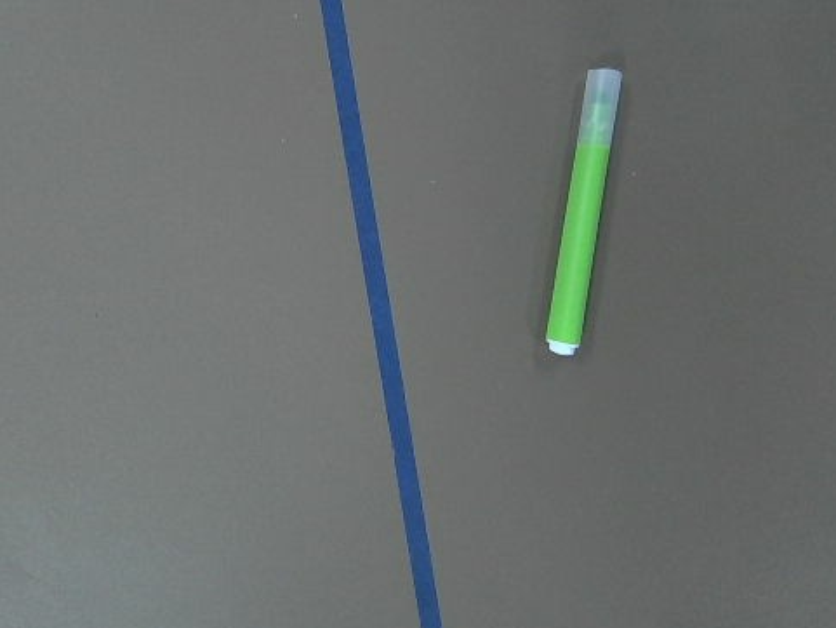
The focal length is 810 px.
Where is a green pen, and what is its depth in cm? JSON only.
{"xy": [579, 218], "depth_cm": 37.6}
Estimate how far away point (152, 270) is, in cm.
38.9
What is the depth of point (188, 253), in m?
0.388
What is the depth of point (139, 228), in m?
0.388
